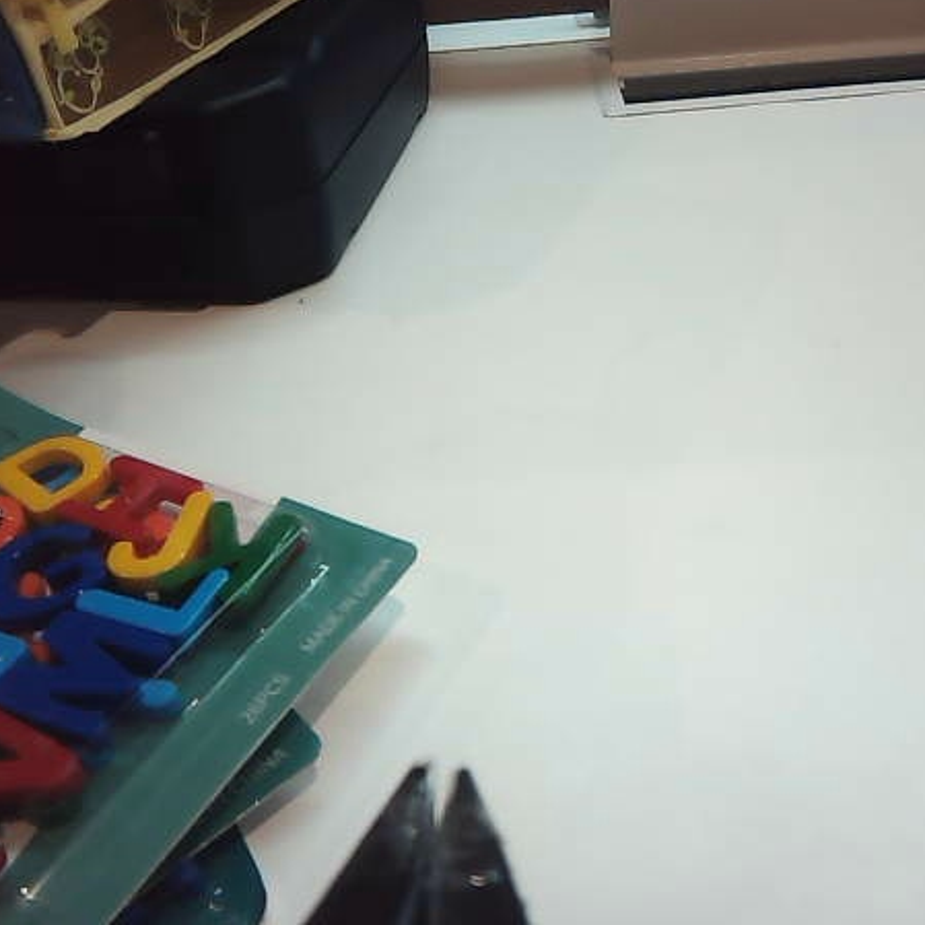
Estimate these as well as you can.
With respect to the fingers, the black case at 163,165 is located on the left.
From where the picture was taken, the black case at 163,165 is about 14.7 inches away.
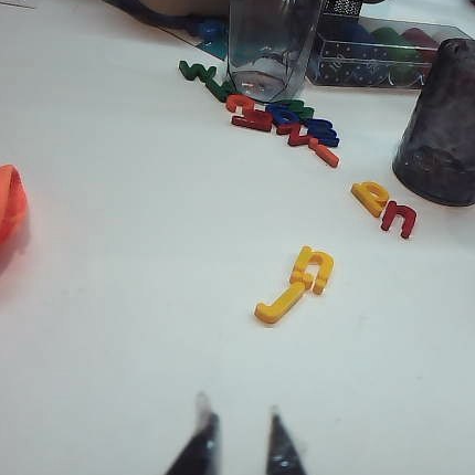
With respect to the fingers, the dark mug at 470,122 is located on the right.
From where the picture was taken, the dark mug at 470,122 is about 13.1 inches away.
